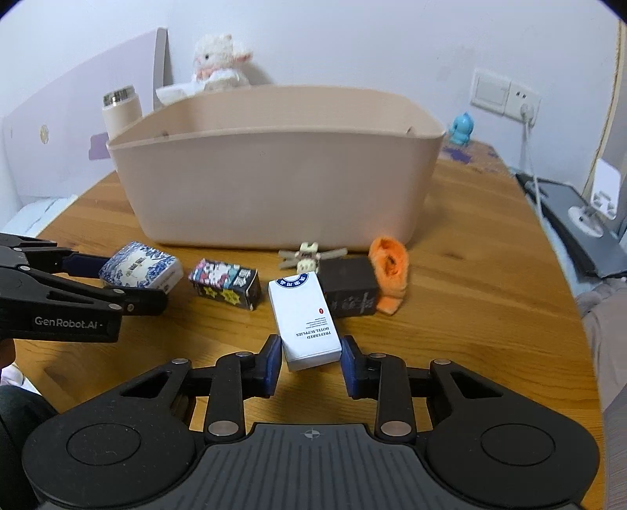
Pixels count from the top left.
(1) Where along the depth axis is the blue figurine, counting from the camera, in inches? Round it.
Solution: 19
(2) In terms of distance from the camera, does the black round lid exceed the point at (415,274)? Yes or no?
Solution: not visible
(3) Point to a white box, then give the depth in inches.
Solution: (306,314), 6 inches
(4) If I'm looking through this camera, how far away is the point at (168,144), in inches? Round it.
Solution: 7
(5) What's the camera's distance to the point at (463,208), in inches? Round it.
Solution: 13
